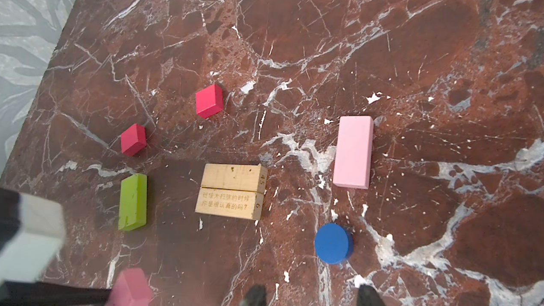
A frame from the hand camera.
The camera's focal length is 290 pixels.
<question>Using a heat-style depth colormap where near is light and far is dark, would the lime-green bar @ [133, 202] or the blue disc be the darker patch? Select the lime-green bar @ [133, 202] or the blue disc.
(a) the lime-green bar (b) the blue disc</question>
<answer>a</answer>
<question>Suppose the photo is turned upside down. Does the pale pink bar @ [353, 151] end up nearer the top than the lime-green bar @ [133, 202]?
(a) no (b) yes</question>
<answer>a</answer>
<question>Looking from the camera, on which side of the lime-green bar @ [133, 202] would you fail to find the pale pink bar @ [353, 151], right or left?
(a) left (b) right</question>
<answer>a</answer>
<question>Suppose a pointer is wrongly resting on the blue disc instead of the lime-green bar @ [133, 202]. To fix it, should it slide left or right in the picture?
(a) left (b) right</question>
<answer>a</answer>
